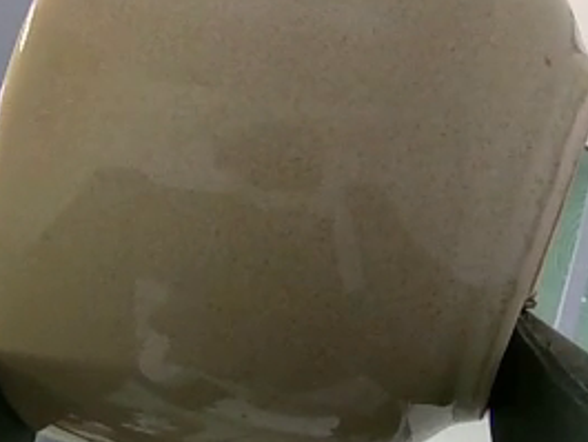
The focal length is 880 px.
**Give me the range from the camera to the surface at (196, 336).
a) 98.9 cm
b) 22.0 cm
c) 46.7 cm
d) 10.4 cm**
d

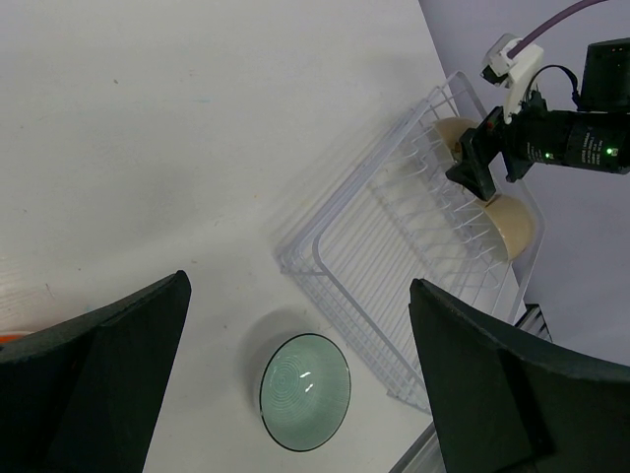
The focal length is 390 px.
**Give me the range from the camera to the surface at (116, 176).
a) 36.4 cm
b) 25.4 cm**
a

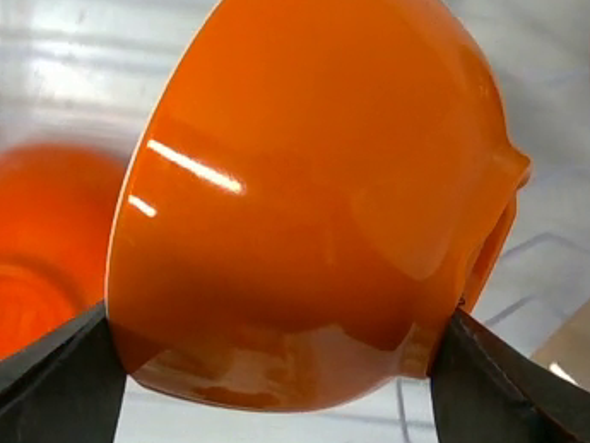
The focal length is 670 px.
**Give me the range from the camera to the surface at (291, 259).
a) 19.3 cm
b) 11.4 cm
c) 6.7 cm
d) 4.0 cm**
b

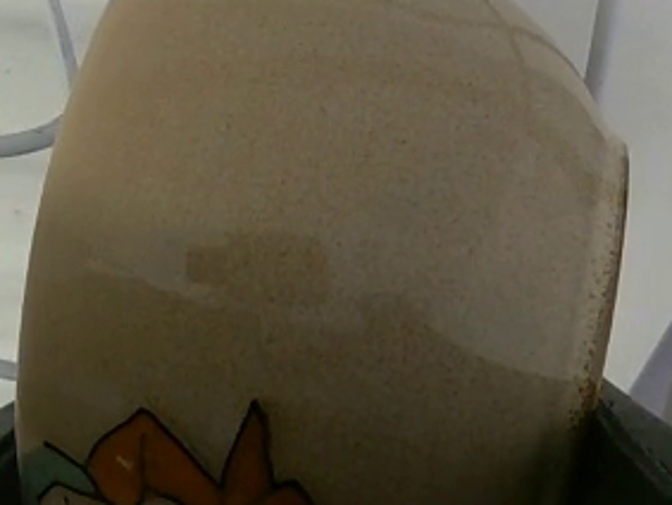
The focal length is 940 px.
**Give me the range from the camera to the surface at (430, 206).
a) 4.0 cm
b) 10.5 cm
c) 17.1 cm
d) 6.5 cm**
b

